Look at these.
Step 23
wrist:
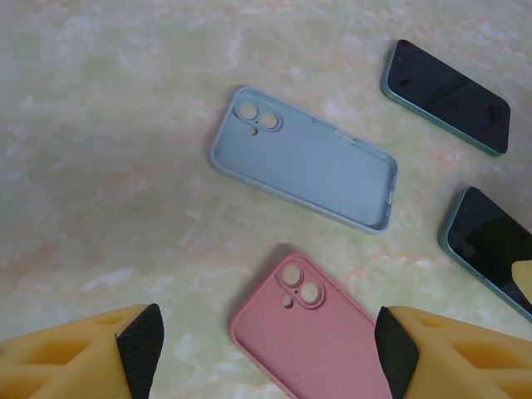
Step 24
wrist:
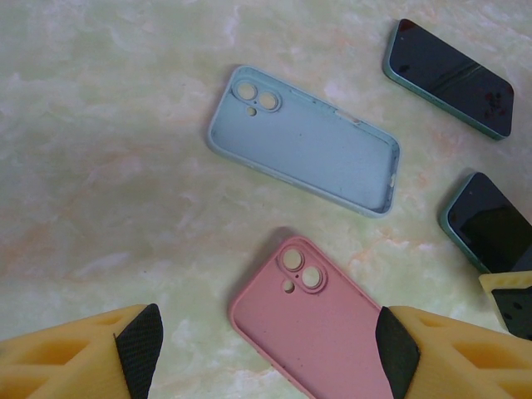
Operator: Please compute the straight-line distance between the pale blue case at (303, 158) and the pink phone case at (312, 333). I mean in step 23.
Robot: Just about 12.9 cm.
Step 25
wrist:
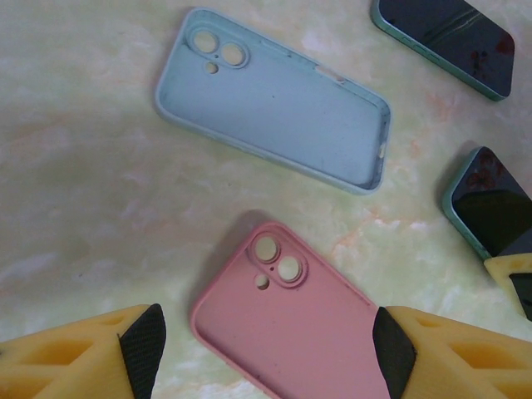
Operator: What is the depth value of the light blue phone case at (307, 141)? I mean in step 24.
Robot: The light blue phone case at (307, 141) sits about 25.2 cm away.
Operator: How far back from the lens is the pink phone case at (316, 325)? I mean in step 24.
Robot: About 21.6 cm from the camera.
